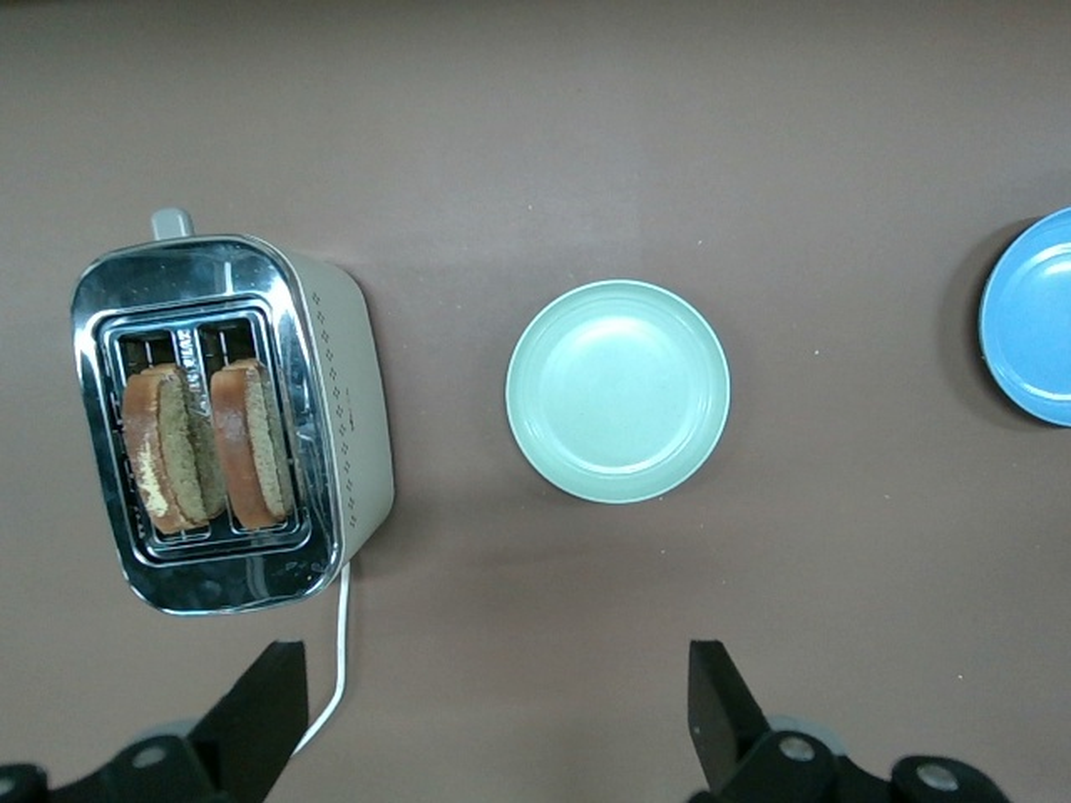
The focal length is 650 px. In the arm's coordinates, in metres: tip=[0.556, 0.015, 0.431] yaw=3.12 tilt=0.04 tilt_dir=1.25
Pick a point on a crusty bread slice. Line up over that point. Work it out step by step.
Crusty bread slice: at (246, 425)
Where the gripper would land: (536, 415)
Offset right in the image ≈ -0.165 m
Offset up in the image ≈ 0.027 m
Image right, in the arm's axes = (cos(yaw), sin(yaw)) = (cos(3.12), sin(3.12)) = (-1.000, 0.022)
Image up, in the arm's axes = (-sin(yaw), cos(yaw)) = (-0.022, -1.000)
Move = offset right * image right + offset up * image up = -0.165 * (-1.000, 0.022) + 0.027 * (-0.022, -1.000) = (0.164, -0.031) m
New position = tip + move = (0.556, 0.015) + (0.164, -0.031) = (0.720, -0.016) m
Length of the move = sqrt(0.164^2 + (-0.031)^2) = 0.167 m
Lined up already (within 0.02 m)? 0.167 >= 0.02, so no
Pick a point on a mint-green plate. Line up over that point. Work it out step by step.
Mint-green plate: at (620, 368)
Where the gripper would land: (536, 415)
Offset right in the image ≈ 0.076 m
Offset up in the image ≈ 0.041 m
Image right, in the arm's axes = (cos(yaw), sin(yaw)) = (cos(3.12), sin(3.12)) = (-1.000, 0.022)
Image up, in the arm's axes = (-sin(yaw), cos(yaw)) = (-0.022, -1.000)
Move = offset right * image right + offset up * image up = 0.076 * (-1.000, 0.022) + 0.041 * (-0.022, -1.000) = (-0.077, -0.039) m
New position = tip + move = (0.556, 0.015) + (-0.077, -0.039) = (0.479, -0.024) m
Length of the move = sqrt((-0.077)^2 + (-0.039)^2) = 0.086 m
Lined up already (within 0.02 m)? 0.086 >= 0.02, so no
